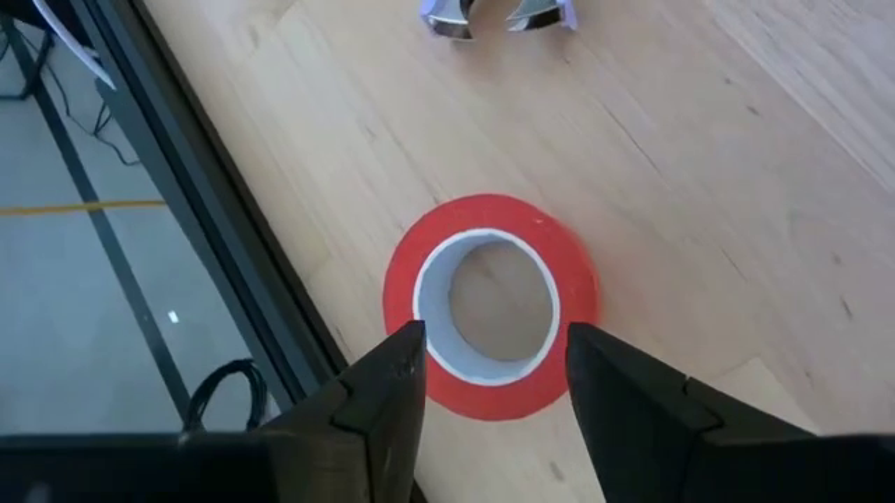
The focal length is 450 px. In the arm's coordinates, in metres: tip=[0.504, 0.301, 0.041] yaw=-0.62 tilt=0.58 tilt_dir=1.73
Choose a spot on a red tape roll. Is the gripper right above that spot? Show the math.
Red tape roll: at (490, 306)
Where the gripper would land: (529, 322)
Gap right in the image ~ -0.013 m
Gap up in the image ~ 0.004 m
Image right, in the arm's axes = (cos(yaw), sin(yaw)) = (cos(-0.62), sin(-0.62)) = (0.814, -0.581)
Image up, in the arm's axes = (-sin(yaw), cos(yaw)) = (0.581, 0.814)
Move = gap right * image right + gap up * image up = -0.013 * (0.814, -0.581) + 0.004 * (0.581, 0.814) = (-0.008, 0.011) m
New position = tip + move = (0.504, 0.301) + (-0.008, 0.011) = (0.496, 0.312) m
Length of the move = sqrt((-0.008)**2 + 0.011**2) = 0.014 m
Lined up (within 0.02 m)? 0.014 < 0.02, so yes
